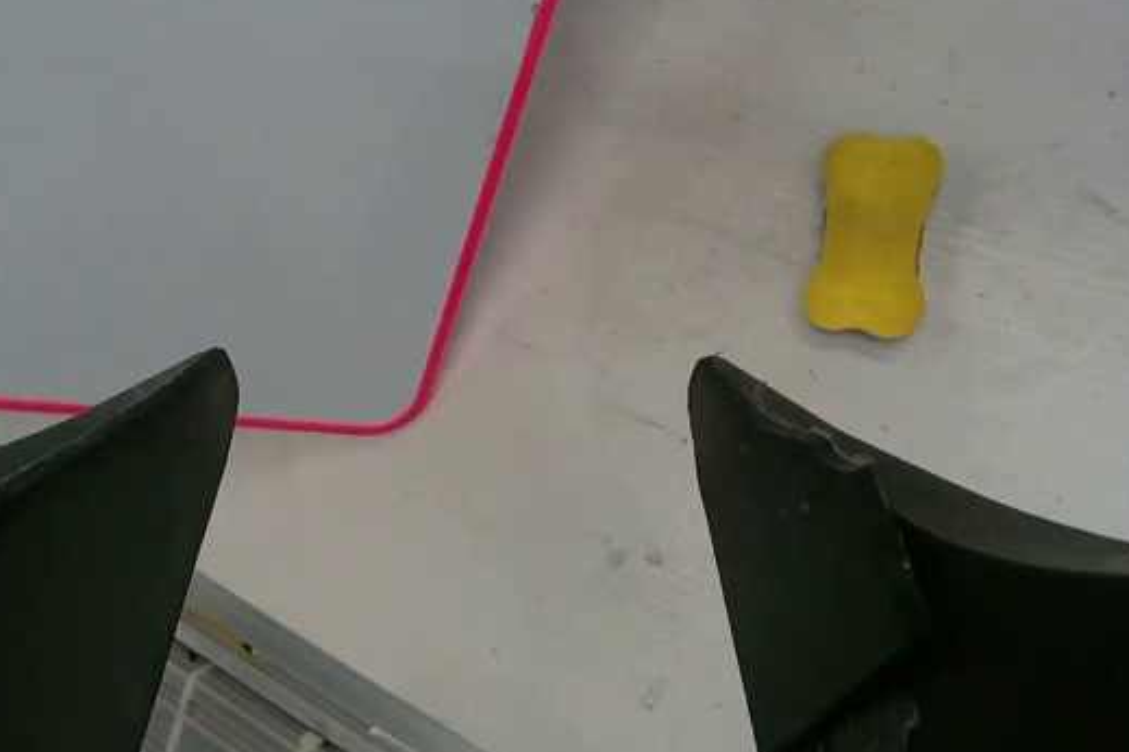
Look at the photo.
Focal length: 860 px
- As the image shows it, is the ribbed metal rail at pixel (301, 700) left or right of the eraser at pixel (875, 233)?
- Left
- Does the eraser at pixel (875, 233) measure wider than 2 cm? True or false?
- True
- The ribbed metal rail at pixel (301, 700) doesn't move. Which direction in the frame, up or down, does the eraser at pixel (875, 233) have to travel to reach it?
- Down
